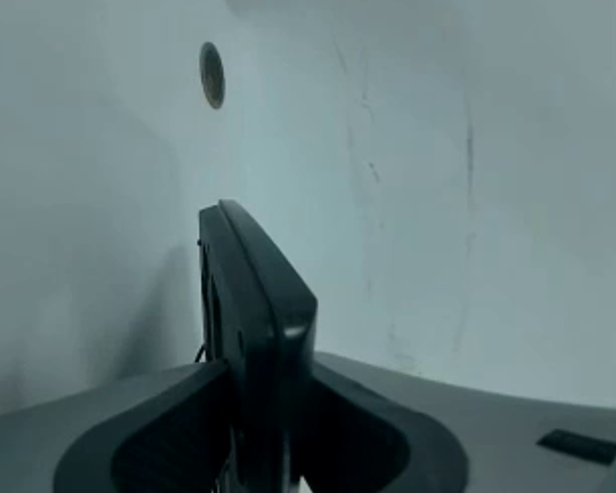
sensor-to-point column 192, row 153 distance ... 236 mm.
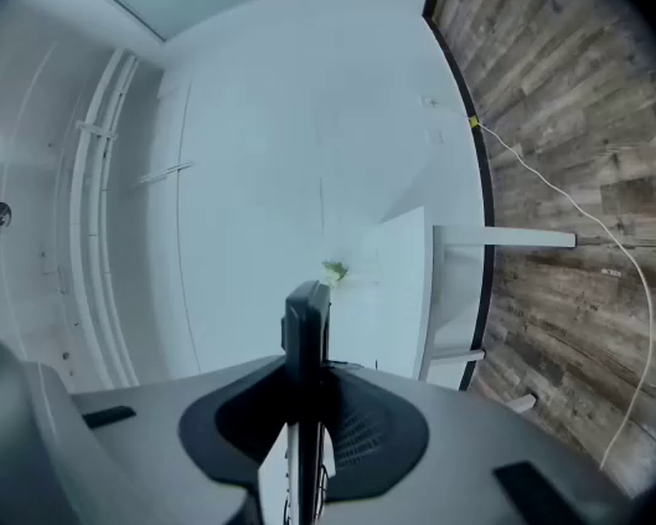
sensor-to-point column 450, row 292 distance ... 1063 mm.
